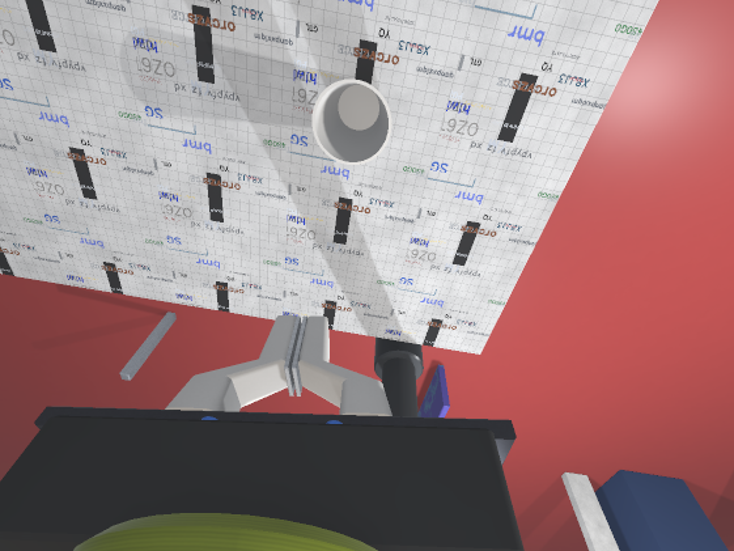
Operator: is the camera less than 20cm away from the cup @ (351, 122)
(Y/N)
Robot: N
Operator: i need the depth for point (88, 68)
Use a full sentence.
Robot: In this image, the depth of point (88, 68) is roughly 43.6cm.
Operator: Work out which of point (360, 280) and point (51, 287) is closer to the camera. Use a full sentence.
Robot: Of point (360, 280) and point (51, 287), the camera is closer to point (360, 280).
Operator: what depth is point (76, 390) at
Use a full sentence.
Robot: The distance between the camera and point (76, 390) comes out to 224.0cm.
